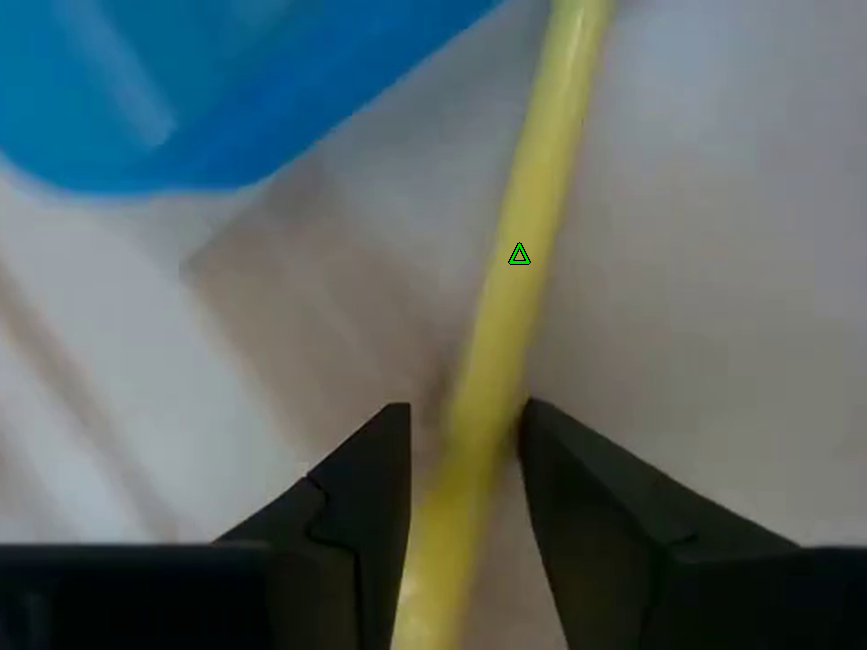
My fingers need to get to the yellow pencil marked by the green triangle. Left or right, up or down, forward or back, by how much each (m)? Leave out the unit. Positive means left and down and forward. -0.007, -0.033, +0.002
